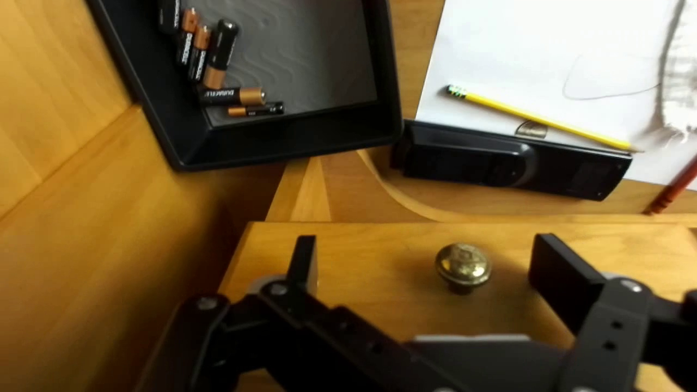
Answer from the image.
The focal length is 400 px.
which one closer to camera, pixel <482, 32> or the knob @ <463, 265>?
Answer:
the knob @ <463, 265>
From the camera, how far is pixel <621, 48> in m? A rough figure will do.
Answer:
0.28 metres
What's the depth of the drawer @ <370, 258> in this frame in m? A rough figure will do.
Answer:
0.18 metres
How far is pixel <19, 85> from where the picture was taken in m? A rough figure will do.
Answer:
0.20 metres
